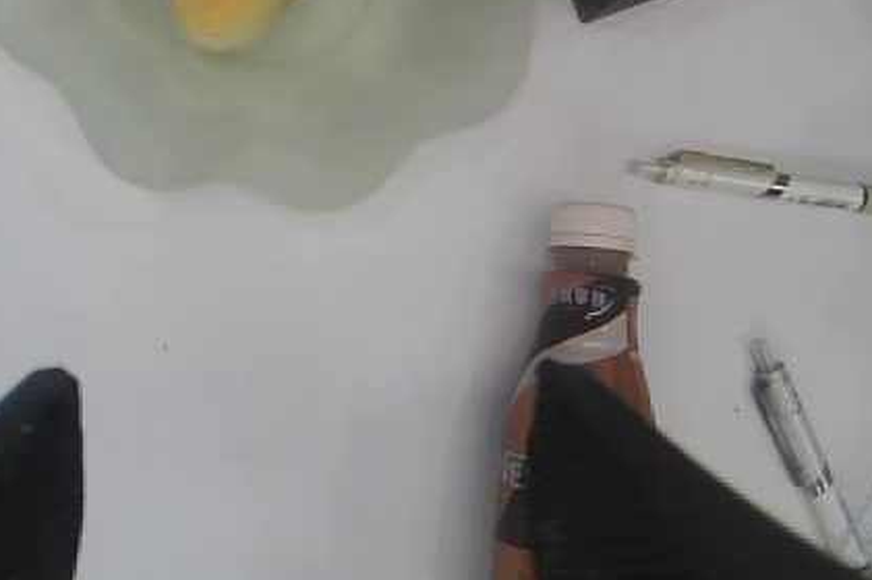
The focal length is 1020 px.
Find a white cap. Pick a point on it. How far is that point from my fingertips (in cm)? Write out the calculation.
Where the fingertips would meet: pixel (305, 440), depth: about 12.0 cm
White cap: pixel (583, 224), depth: about 38.3 cm
Ahead = object depth - fingertip depth = 38.3 - 12.0 = 26.3 cm
Right of the fingertips: about 10.9 cm
Down from the fingertips: about -1.2 cm
Distance = sqrt(ahead^2 + right^2 + down^2) = sqrt(26.3^2 + 10.9^2 + (-1.2)^2) = 28.5 cm
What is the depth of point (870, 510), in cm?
41.5
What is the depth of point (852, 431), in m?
0.418
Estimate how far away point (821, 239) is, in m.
0.426
